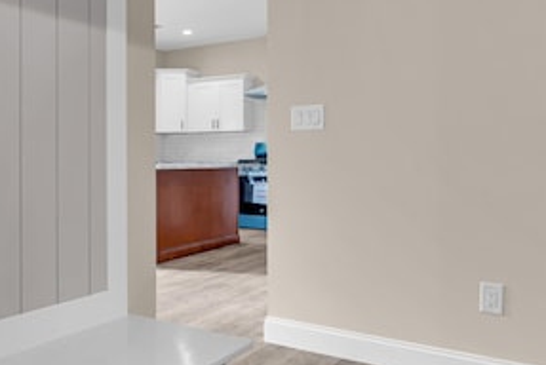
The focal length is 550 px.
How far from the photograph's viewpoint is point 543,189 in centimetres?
241

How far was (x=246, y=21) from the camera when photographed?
23.3 feet

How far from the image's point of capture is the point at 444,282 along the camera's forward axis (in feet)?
8.42

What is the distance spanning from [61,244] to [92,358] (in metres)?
0.31

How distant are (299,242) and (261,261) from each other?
2.39 m

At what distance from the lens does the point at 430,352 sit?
8.46 feet

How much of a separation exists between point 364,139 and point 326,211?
38 cm

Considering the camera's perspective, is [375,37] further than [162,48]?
No

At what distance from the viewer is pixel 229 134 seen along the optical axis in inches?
332

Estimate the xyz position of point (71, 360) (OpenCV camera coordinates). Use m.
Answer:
(-0.46, 0.41, 1.21)

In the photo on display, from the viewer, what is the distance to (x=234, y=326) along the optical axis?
10.2 ft

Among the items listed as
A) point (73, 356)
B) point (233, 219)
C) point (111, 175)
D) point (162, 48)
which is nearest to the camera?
point (73, 356)

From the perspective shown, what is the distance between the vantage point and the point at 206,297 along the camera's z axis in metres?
3.72

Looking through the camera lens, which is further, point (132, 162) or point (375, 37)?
point (375, 37)

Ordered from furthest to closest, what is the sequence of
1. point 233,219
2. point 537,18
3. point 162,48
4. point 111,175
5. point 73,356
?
point 162,48 > point 233,219 > point 537,18 > point 111,175 > point 73,356

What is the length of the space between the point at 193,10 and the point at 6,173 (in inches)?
220

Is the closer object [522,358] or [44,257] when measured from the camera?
[44,257]

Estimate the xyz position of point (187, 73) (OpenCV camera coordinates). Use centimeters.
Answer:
(-130, -162, 807)

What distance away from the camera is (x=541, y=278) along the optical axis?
7.94ft

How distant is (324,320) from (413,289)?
0.44m

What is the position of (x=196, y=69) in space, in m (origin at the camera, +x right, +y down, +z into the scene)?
(-1.24, -1.79, 8.66)

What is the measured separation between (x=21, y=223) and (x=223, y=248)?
473cm

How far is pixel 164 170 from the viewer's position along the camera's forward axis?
197 inches
